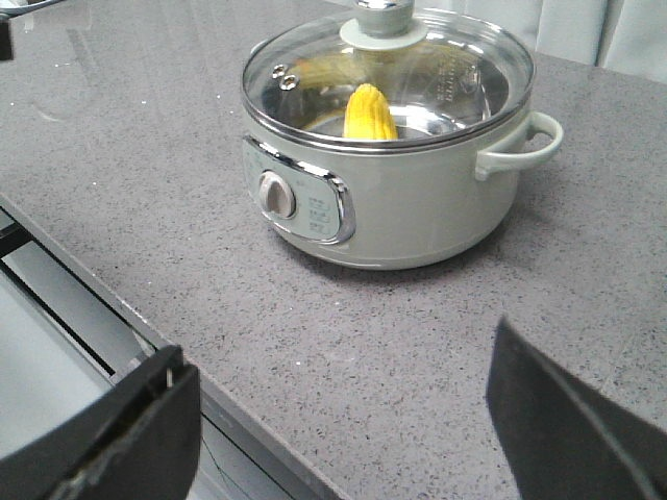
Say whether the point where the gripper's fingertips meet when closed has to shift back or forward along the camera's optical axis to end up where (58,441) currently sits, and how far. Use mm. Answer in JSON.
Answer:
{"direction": "back", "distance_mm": 40}

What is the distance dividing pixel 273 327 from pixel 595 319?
25.0cm

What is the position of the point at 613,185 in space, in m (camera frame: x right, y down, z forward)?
(0.280, -0.051, 0.512)

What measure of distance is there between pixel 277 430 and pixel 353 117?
0.28 m

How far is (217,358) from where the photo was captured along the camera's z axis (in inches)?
15.53

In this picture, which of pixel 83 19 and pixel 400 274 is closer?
pixel 400 274

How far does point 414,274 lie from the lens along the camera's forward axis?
44.3cm

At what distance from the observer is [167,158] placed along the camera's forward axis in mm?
602

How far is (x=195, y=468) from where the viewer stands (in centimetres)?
11.4

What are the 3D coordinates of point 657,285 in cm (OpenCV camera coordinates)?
(26.3, 3.9, 41.6)

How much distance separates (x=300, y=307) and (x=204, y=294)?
0.283 ft

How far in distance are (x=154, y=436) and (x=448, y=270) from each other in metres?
0.38

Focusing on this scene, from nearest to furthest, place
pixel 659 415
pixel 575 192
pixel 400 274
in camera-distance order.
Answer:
pixel 659 415 → pixel 400 274 → pixel 575 192

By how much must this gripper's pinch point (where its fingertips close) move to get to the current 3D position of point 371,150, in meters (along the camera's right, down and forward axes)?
(0.025, -0.091, 0.228)

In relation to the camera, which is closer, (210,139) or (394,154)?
(394,154)

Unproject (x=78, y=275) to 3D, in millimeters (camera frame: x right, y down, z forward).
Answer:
(-243, 36, 499)

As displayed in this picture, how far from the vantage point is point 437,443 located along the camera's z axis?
1.100 ft

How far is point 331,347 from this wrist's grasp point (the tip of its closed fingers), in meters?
0.28

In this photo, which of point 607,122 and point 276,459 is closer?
point 276,459

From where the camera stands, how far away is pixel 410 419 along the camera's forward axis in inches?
13.72

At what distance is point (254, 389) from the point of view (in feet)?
1.23

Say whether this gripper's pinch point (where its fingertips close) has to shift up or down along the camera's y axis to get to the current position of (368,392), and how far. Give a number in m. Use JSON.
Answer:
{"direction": "down", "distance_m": 0.078}

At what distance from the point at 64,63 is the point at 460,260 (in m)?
0.71

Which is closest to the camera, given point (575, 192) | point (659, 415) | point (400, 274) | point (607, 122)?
point (659, 415)

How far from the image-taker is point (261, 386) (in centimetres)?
37.4

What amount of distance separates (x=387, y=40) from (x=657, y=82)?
1.483 ft

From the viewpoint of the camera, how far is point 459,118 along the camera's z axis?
0.50 m
